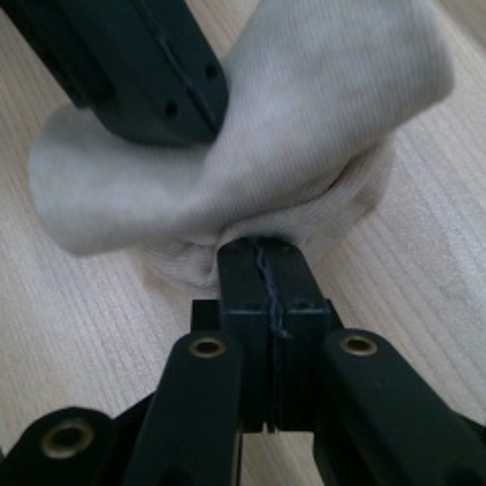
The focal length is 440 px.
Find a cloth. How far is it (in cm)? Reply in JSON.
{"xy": [339, 65], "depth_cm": 7.1}
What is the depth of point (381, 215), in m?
0.116
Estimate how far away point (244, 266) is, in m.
0.077
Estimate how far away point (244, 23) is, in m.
0.139
